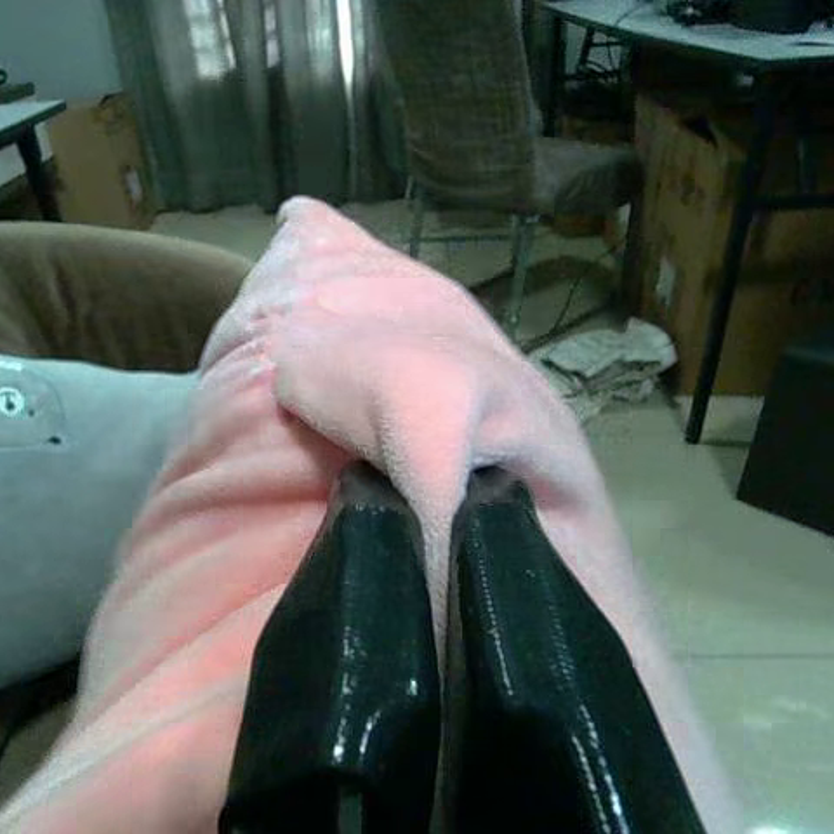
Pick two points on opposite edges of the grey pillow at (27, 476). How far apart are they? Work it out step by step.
Physical size: about 24.6 cm
Edges: (3, 687), (41, 361)
Size in pixels = sqrt((41 - 3)^2 + (687 - 361)^2) = 328 px
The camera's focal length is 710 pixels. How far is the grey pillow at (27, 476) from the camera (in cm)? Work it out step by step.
Depth = focal length * physical size / size in pixels = 710 * 24.6 / 328 = 53.2 cm
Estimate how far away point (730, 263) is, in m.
1.185
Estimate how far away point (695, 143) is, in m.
1.362
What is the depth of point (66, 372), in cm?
57.8
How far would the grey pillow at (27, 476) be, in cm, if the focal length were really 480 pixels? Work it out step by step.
Depth = focal length * physical size / size in pixels = 480 * 24.6 / 328 = 36.0 cm
